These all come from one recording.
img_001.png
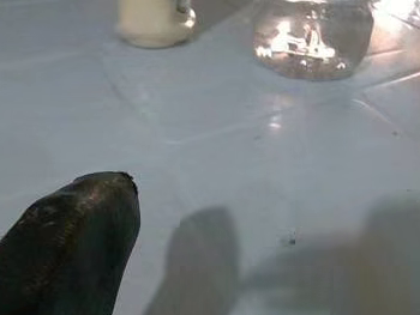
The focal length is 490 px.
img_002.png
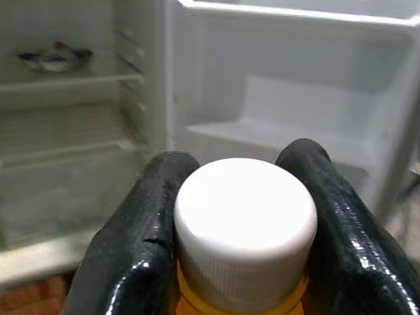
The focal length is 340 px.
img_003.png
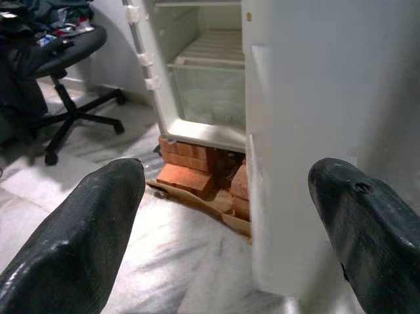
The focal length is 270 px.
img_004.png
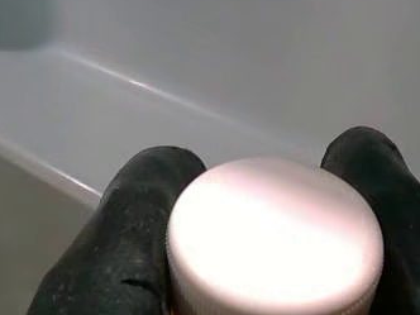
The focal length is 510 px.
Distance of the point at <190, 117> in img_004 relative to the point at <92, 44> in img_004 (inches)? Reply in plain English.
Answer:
That's roughly 2.5 in.
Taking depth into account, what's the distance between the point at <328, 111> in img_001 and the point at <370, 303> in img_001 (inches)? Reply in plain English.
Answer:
Close to 4.6 in.
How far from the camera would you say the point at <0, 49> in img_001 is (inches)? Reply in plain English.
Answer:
11.2 in or so.
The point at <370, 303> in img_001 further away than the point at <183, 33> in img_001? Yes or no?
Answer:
no
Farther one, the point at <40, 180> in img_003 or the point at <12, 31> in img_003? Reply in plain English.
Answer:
The point at <40, 180> in img_003 sits farther back.
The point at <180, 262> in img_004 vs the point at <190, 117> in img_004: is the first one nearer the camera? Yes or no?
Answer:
yes
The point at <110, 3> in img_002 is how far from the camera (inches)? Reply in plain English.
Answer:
It's about 33.8 in away.
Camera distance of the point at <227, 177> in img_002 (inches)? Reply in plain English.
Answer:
2.9 in, roughly.
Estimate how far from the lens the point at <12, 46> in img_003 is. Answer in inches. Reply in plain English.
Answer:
Its depth is about 37.8 in.
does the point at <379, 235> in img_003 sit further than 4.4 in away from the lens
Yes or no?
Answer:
no
